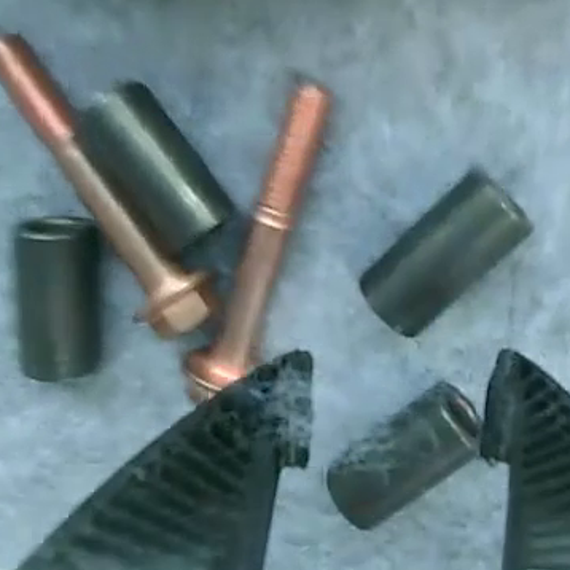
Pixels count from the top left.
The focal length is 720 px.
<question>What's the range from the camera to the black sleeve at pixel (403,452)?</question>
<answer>about 153 mm</answer>
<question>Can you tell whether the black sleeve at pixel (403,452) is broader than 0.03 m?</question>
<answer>no</answer>
